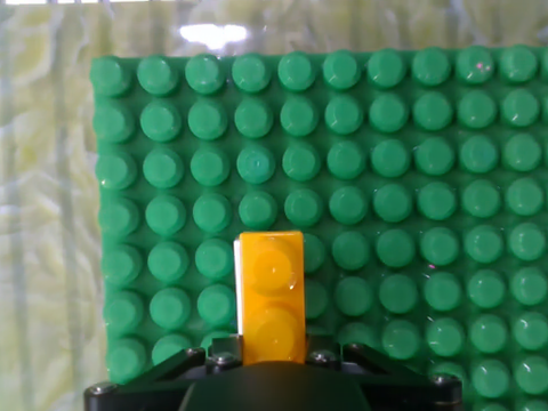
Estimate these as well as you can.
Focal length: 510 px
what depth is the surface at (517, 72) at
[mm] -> 362 mm
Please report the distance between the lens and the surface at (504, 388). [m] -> 0.361 m
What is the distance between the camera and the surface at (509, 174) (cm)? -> 37.0 cm
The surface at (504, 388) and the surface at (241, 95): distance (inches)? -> 10.8 in
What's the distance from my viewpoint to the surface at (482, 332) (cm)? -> 36.4 cm
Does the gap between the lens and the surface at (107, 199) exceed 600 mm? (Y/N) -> N
